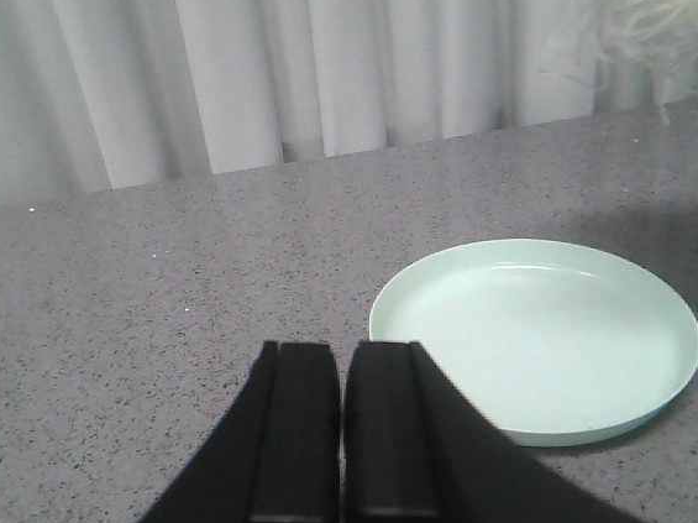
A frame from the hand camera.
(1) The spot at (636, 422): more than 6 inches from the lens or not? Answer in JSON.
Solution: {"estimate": true}
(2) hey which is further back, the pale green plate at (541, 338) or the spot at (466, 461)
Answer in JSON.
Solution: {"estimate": "pale green plate at (541, 338)"}
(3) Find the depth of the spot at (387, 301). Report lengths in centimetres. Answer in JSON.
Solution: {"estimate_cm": 39.9}
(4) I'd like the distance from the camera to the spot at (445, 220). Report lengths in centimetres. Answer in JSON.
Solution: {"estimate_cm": 52.4}
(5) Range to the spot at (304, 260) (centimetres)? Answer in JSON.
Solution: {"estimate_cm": 49.2}
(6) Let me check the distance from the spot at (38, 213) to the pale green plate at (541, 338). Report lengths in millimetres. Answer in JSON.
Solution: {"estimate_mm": 537}
